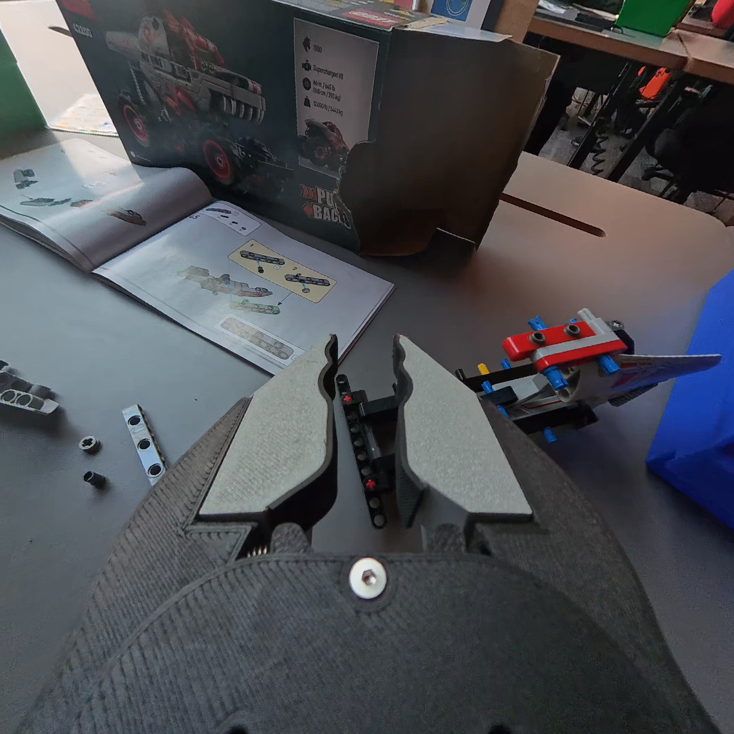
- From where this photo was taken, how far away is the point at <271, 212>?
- 287 mm
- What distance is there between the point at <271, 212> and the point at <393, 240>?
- 117 mm
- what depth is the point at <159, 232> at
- 261 mm
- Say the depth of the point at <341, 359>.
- 213 mm
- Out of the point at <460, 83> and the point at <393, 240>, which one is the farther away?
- the point at <393, 240>
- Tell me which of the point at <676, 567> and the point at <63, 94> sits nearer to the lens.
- the point at <676, 567>
